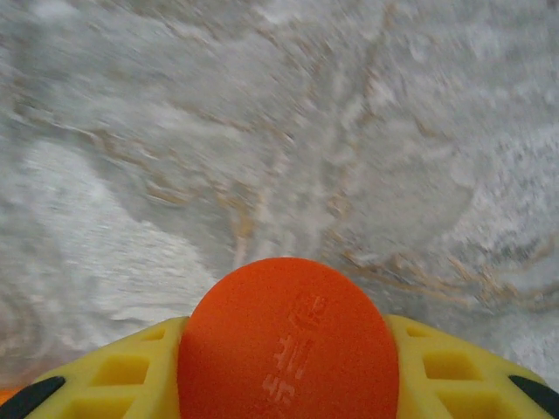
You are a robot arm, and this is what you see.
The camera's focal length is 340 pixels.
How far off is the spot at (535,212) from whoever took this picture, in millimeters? 145 mm
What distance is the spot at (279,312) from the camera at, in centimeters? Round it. 8 cm
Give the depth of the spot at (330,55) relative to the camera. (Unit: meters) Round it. 0.18 m
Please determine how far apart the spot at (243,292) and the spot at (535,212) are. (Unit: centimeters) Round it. 14 cm
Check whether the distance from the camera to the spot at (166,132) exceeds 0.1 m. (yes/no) Yes
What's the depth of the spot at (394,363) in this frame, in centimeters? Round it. 7 cm
